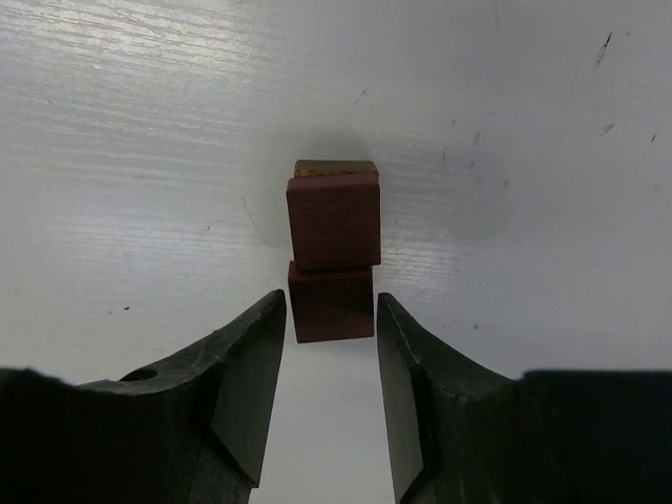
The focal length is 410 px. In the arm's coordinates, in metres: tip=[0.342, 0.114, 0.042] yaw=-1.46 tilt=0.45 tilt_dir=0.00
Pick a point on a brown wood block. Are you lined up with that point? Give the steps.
Brown wood block: pixel (334, 209)
Going straight down, the gripper lands at: (329, 301)
Gap right in the image ≈ 0.002 m
Gap up in the image ≈ 0.036 m
Image right, in the arm's axes = (cos(yaw), sin(yaw)) = (cos(-1.46), sin(-1.46)) = (0.111, -0.994)
Image up, in the arm's axes = (-sin(yaw), cos(yaw)) = (0.994, 0.111)
Move = gap right · image right + gap up · image up = 0.002 · (0.111, -0.994) + 0.036 · (0.994, 0.111) = (0.036, 0.002) m
Target = tip + move = (0.342, 0.114) + (0.036, 0.002) = (0.378, 0.116) m
Length of the move = √(0.036² + 0.002²) = 0.036 m
Lined up (within 0.02 m)? 0.036 ≥ 0.02, so no
